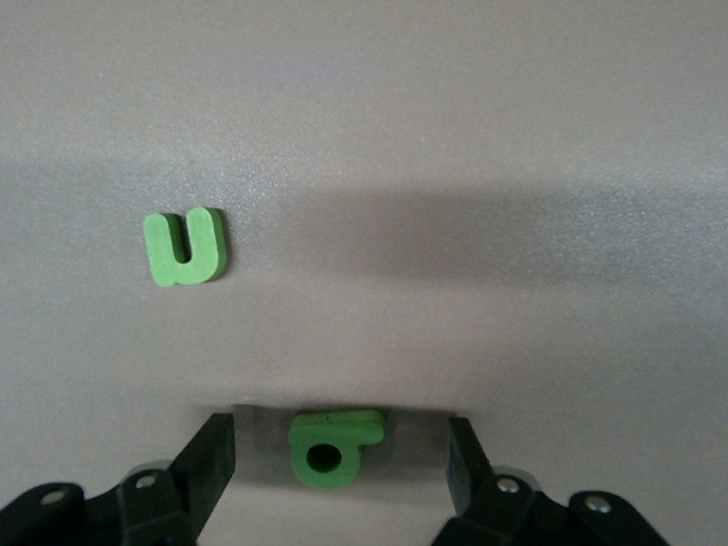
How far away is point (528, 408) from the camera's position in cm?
14.9

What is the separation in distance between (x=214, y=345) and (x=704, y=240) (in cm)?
16.3

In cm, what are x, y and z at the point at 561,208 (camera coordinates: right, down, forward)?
(6.1, -2.2, 13.9)

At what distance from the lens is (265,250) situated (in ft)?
0.48

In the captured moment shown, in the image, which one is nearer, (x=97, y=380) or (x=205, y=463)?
(x=205, y=463)

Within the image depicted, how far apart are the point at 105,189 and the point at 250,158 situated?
0.05m

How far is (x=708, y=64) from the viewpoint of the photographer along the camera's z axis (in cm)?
13.1

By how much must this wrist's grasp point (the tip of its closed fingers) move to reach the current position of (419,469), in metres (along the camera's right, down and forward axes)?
(0.028, 0.005, -0.010)

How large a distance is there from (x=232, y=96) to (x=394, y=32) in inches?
2.12

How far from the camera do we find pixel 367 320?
5.79 inches

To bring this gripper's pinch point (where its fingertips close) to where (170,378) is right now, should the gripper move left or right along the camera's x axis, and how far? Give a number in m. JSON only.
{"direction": "left", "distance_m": 0.059}

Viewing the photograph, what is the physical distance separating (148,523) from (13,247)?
0.11m

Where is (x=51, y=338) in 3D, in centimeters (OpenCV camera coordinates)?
(-11.1, 2.1, 15.3)

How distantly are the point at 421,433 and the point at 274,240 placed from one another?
8.3 centimetres

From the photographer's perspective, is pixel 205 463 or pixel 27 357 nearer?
pixel 205 463

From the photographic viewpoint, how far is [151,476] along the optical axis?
11.6 centimetres

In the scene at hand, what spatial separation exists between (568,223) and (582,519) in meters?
0.08

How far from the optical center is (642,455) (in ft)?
0.49

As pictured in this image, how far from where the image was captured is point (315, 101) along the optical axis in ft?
0.45

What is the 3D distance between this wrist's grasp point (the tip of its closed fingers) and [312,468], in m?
0.02

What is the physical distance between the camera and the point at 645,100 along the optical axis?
13.3cm

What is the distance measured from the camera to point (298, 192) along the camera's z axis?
0.14m

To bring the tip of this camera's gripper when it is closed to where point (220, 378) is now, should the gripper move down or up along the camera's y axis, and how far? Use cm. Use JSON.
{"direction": "up", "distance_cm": 2.7}

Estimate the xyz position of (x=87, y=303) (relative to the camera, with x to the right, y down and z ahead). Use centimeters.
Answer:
(-9.7, 0.9, 15.1)
